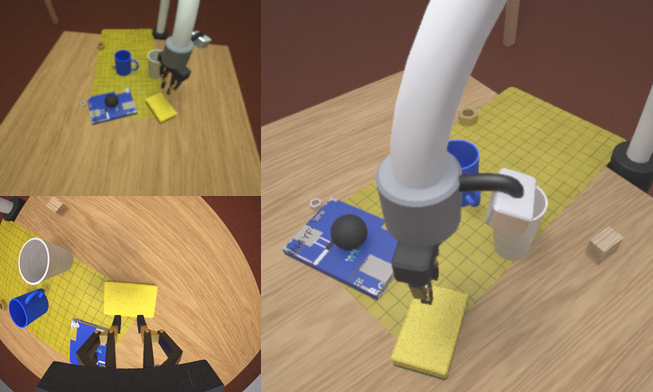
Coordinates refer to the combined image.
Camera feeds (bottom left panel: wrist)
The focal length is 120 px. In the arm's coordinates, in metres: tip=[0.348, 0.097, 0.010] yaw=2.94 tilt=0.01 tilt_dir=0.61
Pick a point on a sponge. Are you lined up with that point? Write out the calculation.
Sponge: at (130, 299)
Going straight down, the gripper lands at: (129, 299)
Error right in the image: about 0.002 m
Error up in the image: about 0.001 m
Image right, in the arm's axes = (cos(yaw), sin(yaw)) = (cos(2.94), sin(2.94)) = (-0.980, 0.200)
Image up, in the arm's axes = (-sin(yaw), cos(yaw)) = (-0.200, -0.980)
Move = error right * image right + error up * image up = 0.002 * (-0.980, 0.200) + 0.001 * (-0.200, -0.980) = (-0.002, -0.001) m
Goal = tip + move = (0.348, 0.097) + (-0.002, -0.001) = (0.346, 0.096) m
Distance to move = sqrt((-0.002)^2 + (-0.001)^2) = 0.002 m
Lined up (within 0.02 m)? 0.002 < 0.02, so yes
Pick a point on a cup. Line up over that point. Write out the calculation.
Cup: at (38, 261)
Going straight down, the gripper lands at: (129, 299)
Error right in the image: about -0.189 m
Error up in the image: about 0.094 m
Image right, in the arm's axes = (cos(yaw), sin(yaw)) = (cos(2.94), sin(2.94)) = (-0.980, 0.200)
Image up, in the arm's axes = (-sin(yaw), cos(yaw)) = (-0.200, -0.980)
Move = error right * image right + error up * image up = -0.189 * (-0.980, 0.200) + 0.094 * (-0.200, -0.980) = (0.166, -0.130) m
Goal = tip + move = (0.348, 0.097) + (0.166, -0.130) = (0.514, -0.033) m
Distance to move = sqrt(0.166^2 + (-0.130)^2) = 0.211 m
Lined up before moving (within 0.02 m)? 0.211 >= 0.02, so no
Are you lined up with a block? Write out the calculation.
Block: at (57, 206)
Going straight down, the gripper lands at: (129, 299)
Error right in the image: about -0.160 m
Error up in the image: about 0.220 m
Image right, in the arm's axes = (cos(yaw), sin(yaw)) = (cos(2.94), sin(2.94)) = (-0.980, 0.200)
Image up, in the arm's axes = (-sin(yaw), cos(yaw)) = (-0.200, -0.980)
Move = error right * image right + error up * image up = -0.160 * (-0.980, 0.200) + 0.220 * (-0.200, -0.980) = (0.113, -0.248) m
Goal = tip + move = (0.348, 0.097) + (0.113, -0.248) = (0.461, -0.151) m
Distance to move = sqrt(0.113^2 + (-0.248)^2) = 0.273 m
Lined up (within 0.02 m)? 0.273 >= 0.02, so no
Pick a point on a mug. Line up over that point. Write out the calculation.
Mug: at (29, 307)
Going straight down, the gripper lands at: (129, 299)
Error right in the image: about -0.224 m
Error up in the image: about -0.005 m
Image right, in the arm's axes = (cos(yaw), sin(yaw)) = (cos(2.94), sin(2.94)) = (-0.980, 0.200)
Image up, in the arm's axes = (-sin(yaw), cos(yaw)) = (-0.200, -0.980)
Move = error right * image right + error up * image up = -0.224 * (-0.980, 0.200) + (-0.005) * (-0.200, -0.980) = (0.221, -0.040) m
Goal = tip + move = (0.348, 0.097) + (0.221, -0.040) = (0.569, 0.057) m
Distance to move = sqrt(0.221^2 + (-0.040)^2) = 0.225 m
Lined up before moving (within 0.02 m)? 0.225 >= 0.02, so no
